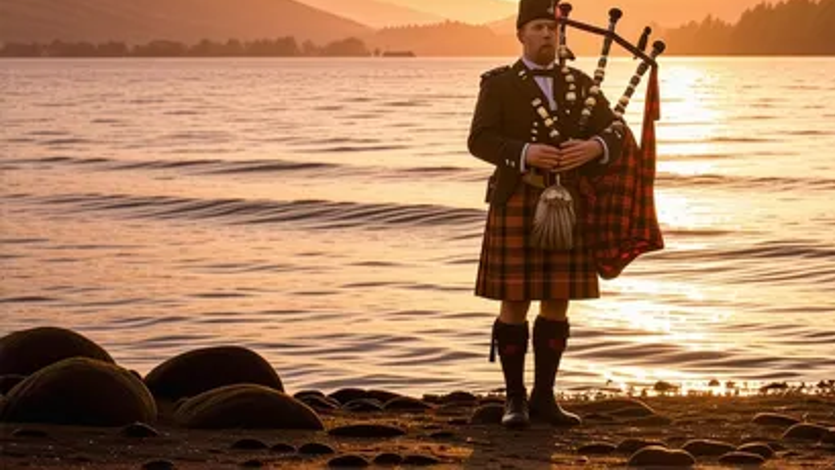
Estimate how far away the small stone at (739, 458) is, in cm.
928.1
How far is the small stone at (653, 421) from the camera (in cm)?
1102.3
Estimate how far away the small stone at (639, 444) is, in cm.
975.8
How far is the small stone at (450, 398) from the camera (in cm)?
1206.2
